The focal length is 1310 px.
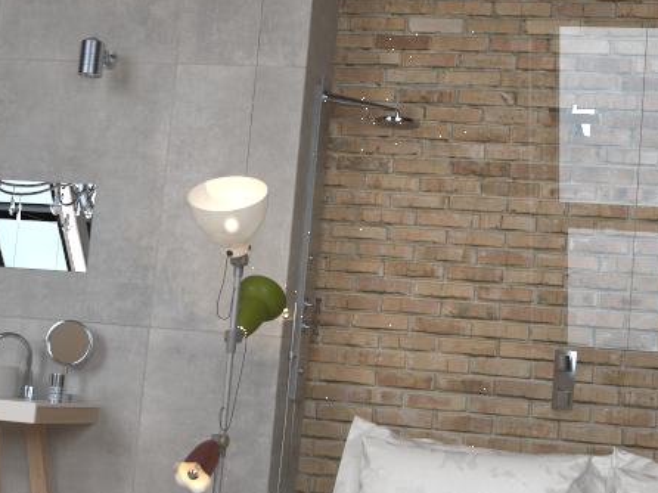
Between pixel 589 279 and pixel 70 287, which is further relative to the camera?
pixel 70 287

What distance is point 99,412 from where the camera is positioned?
5.52 metres

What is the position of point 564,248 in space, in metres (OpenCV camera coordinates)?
(0.81, 0.01, 4.47)

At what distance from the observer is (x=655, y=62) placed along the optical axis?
4472 mm

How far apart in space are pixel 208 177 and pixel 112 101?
565mm

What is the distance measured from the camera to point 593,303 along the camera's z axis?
4.42m

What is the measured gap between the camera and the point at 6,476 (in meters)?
5.58

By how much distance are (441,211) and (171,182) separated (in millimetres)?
1439

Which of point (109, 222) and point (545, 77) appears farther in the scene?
point (109, 222)

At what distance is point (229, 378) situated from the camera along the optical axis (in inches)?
171

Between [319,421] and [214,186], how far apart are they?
0.92 metres

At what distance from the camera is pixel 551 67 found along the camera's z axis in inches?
180

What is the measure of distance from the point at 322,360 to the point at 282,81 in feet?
3.39

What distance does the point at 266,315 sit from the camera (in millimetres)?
4505

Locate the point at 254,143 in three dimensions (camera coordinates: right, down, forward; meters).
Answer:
(-0.27, -0.38, 4.81)

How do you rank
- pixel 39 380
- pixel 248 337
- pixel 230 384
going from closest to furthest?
pixel 230 384 → pixel 248 337 → pixel 39 380

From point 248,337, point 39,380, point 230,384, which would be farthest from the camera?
point 39,380

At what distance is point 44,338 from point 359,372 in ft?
5.45

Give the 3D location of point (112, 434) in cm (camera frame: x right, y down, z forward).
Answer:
(-90, 78, 549)

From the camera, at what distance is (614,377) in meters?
4.37

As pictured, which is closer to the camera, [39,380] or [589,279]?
[589,279]

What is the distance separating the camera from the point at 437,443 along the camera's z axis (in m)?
4.29

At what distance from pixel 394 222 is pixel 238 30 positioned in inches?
54.9
